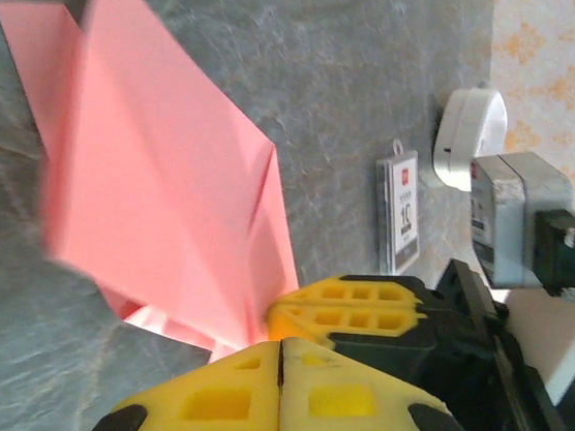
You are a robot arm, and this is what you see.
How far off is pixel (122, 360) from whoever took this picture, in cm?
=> 13.5 cm
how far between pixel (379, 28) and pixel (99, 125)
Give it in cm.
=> 22.0 cm
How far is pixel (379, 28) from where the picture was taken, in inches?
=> 10.8 in
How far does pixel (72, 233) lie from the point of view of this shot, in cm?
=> 11.6 cm
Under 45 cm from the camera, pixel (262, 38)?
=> Yes
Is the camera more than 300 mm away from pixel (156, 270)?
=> No
